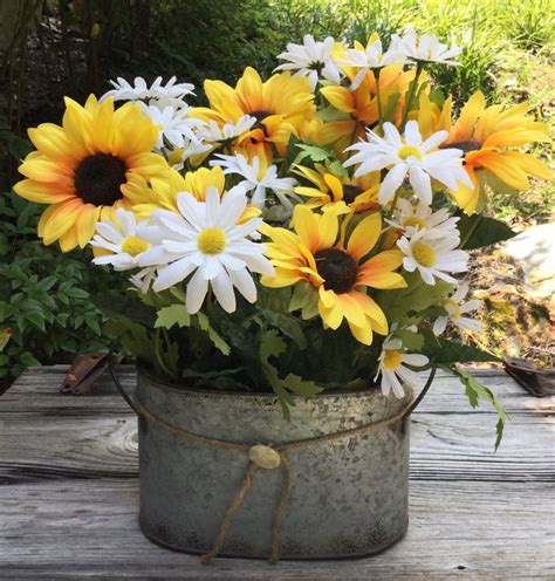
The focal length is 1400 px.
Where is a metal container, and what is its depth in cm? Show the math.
Location: (323, 472)
Opposite edges: (141, 463), (408, 482)
Apparent span = sqrt((408 - 141)^2 + (482 - 463)^2) = 268 px
Real span: about 21.9 cm
Distance from the camera = focal length * real span / apparent span = 1400 * 21.9 / 268 = 114.4 cm
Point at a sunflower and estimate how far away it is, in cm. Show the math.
Location: (88, 168)
Opposite edges: (38, 231), (139, 108)
Apparent span = sqrt((139 - 38)^2 + (231 - 108)^2) = 159 px
Real span: about 12.7 cm
Distance from the camera = focal length * real span / apparent span = 1400 * 12.7 / 159 = 111.8 cm
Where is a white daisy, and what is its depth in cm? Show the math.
Location: (210, 248)
Opposite edges: (191, 195), (227, 312)
Apparent span = sqrt((227 - 191)^2 + (312 - 195)^2) = 122 px
Real span: about 8.8 cm
Distance from the camera = focal length * real span / apparent span = 1400 * 8.8 / 122 = 101.0 cm
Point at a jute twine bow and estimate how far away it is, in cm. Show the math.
Location: (259, 465)
Opposite edges: (137, 414), (413, 409)
Apparent span = sqrt((413 - 137)^2 + (414 - 409)^2) = 276 px
Real span: about 22.2 cm
Distance from the camera = focal length * real span / apparent span = 1400 * 22.2 / 276 = 112.6 cm
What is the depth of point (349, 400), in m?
1.120
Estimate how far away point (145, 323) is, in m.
1.141
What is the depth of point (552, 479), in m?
1.341
